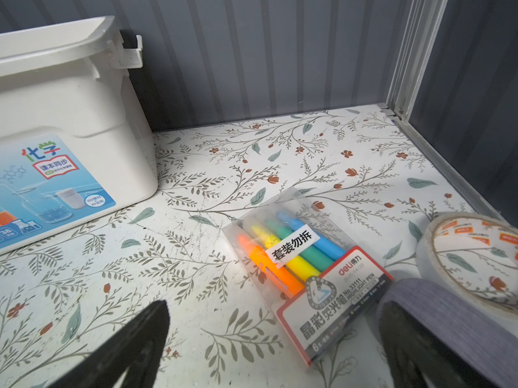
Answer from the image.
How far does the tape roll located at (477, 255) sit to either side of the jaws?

right by 18.9 cm

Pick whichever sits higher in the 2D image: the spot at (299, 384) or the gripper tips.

the gripper tips

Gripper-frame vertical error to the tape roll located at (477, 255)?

down by 5.4 cm

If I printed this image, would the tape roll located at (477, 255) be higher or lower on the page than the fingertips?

higher

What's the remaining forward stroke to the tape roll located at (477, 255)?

9.0 cm

